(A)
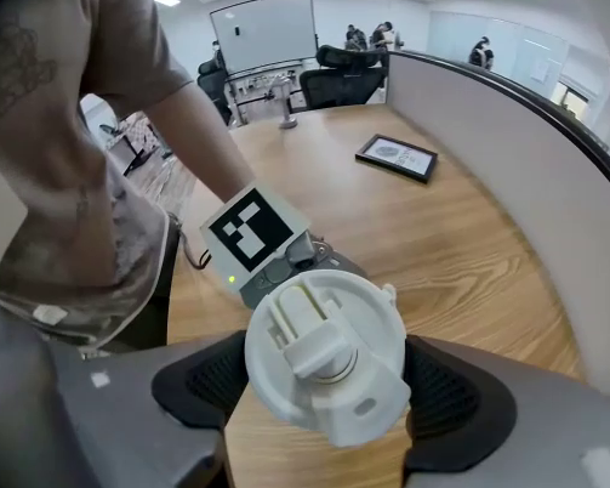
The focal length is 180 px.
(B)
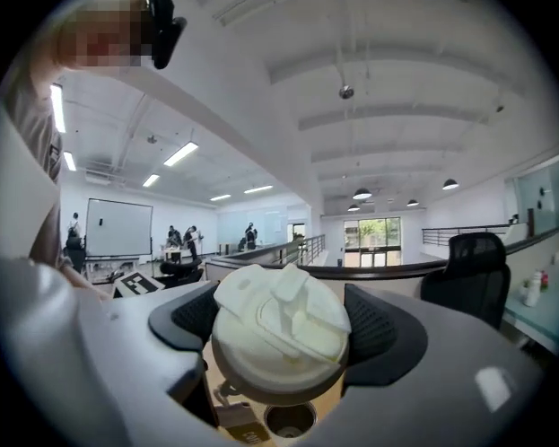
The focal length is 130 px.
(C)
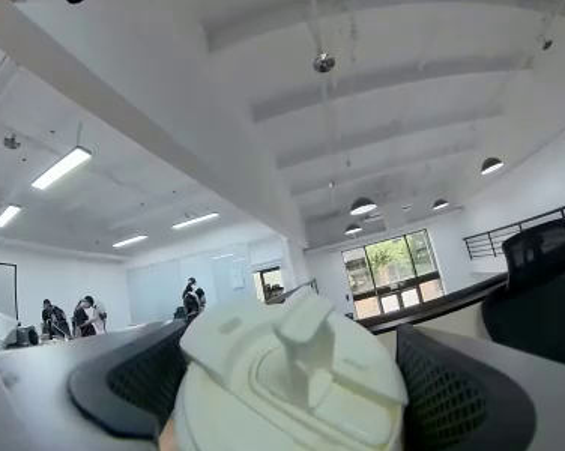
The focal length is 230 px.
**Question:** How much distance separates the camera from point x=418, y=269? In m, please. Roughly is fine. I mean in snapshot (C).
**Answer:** 6.57 m

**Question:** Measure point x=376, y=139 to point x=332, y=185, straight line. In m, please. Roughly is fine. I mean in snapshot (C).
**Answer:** 1.85 m

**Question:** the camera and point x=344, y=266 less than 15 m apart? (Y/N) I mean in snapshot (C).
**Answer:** Y

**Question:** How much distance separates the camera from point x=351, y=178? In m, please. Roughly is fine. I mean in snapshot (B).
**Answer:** 5.19 m

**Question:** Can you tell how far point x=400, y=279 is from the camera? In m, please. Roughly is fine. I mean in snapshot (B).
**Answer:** 0.45 m

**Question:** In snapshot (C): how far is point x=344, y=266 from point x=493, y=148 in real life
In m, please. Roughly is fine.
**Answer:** 5.95 m

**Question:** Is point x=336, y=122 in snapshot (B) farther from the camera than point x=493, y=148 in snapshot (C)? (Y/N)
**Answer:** N

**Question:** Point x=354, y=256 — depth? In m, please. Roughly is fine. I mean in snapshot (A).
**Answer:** 0.32 m

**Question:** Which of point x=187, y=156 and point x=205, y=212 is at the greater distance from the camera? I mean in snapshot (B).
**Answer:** point x=205, y=212

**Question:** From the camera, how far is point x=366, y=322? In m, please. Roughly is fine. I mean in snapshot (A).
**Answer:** 0.08 m

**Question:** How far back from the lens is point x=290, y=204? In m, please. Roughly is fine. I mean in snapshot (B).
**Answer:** 5.84 m

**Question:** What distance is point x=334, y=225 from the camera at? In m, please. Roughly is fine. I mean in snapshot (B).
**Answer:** 6.99 m

